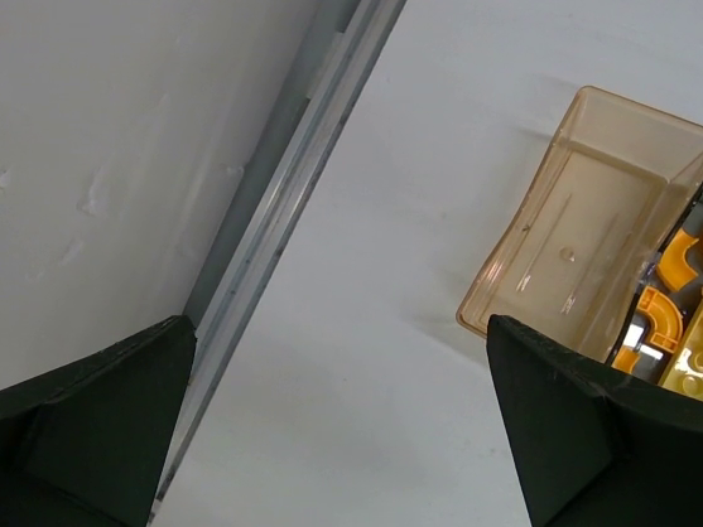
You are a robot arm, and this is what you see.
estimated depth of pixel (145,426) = 118 mm
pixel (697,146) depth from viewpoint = 277 mm
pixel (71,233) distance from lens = 310 mm
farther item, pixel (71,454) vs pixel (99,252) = pixel (99,252)
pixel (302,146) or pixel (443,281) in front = pixel (443,281)
